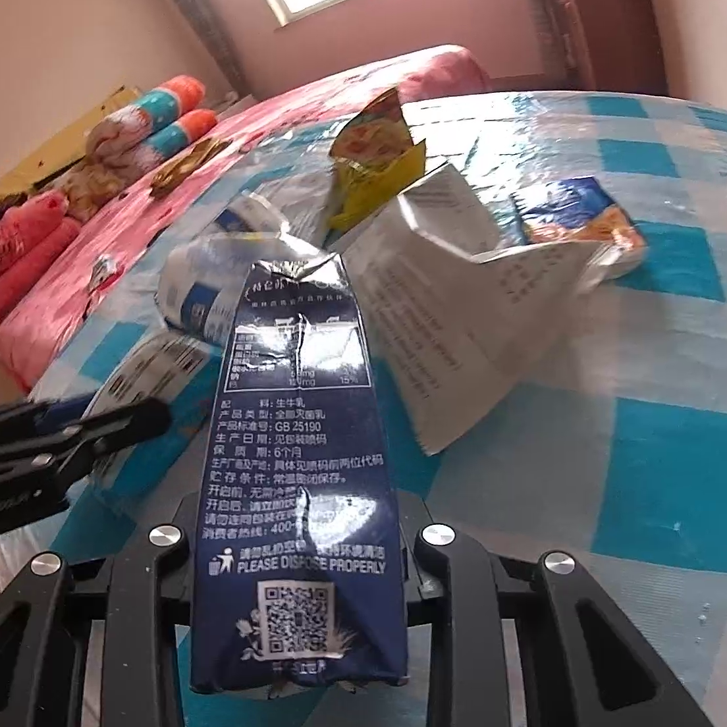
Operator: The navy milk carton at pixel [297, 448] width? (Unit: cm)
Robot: Roughly 4.2 centimeters.
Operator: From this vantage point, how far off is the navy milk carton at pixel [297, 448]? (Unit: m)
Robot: 0.092 meters from the camera.
